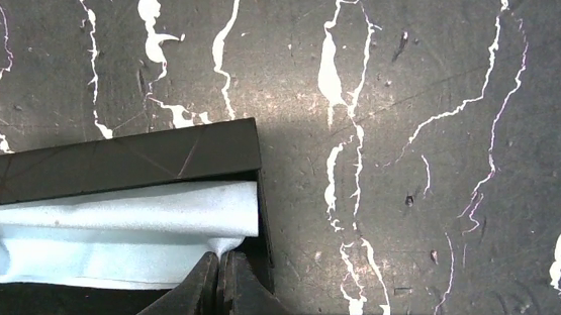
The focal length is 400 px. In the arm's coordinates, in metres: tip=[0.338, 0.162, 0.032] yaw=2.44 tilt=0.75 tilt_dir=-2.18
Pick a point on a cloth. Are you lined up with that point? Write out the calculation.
Cloth: at (142, 237)
Spot straight below the gripper: (225, 247)
Offset right in the image ≈ -0.031 m
Offset up in the image ≈ 0.007 m
Image right, in the arm's axes = (cos(yaw), sin(yaw)) = (cos(2.44), sin(2.44)) = (-0.764, 0.645)
Image up, in the arm's axes = (-sin(yaw), cos(yaw)) = (-0.645, -0.764)
Move = offset right × image right + offset up × image up = -0.031 × (-0.764, 0.645) + 0.007 × (-0.645, -0.764) = (0.019, -0.025) m
New position = tip + move = (0.338, 0.162) + (0.019, -0.025) = (0.357, 0.137) m
Length of the move = √(0.019² + (-0.025)²) = 0.031 m
Lined up (within 0.02 m)? 0.031 ≥ 0.02, so no
